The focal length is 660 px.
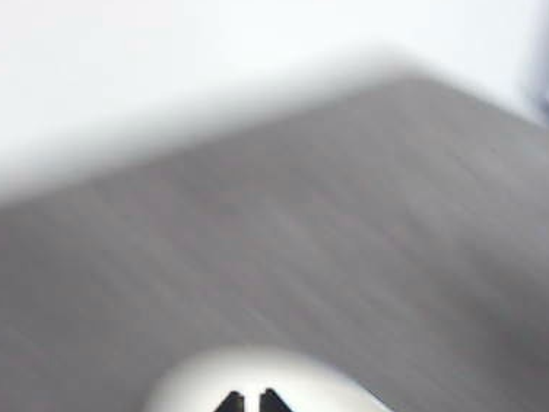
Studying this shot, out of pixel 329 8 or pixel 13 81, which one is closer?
pixel 13 81

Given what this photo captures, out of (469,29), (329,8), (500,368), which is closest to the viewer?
(500,368)

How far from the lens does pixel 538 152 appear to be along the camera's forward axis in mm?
1029

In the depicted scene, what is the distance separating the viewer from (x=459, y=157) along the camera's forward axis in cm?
99.0

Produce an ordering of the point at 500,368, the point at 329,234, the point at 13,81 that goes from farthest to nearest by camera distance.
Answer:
the point at 329,234, the point at 13,81, the point at 500,368

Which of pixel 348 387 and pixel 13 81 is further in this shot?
pixel 13 81

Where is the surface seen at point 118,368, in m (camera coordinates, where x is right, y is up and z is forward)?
(-0.138, -0.144, 0.575)

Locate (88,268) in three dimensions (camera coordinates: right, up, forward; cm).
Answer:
(-19.5, -6.5, 68.7)

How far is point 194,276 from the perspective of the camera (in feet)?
2.276

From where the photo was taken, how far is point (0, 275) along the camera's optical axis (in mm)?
662

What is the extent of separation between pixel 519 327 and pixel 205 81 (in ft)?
1.645

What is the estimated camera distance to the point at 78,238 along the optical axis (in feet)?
2.378

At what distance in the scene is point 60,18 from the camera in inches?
28.36

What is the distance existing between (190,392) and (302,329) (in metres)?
0.136

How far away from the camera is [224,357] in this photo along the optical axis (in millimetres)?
601

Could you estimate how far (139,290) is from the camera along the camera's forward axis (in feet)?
2.186

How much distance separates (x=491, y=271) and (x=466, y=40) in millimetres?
580

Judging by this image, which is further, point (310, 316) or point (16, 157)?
point (16, 157)

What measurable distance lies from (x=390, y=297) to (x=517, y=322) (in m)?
0.132

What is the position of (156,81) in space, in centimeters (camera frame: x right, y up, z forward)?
(-14.9, 15.8, 84.8)

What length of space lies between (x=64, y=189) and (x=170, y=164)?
0.142 meters

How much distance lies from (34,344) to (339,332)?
0.287m

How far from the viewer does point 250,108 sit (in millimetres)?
973
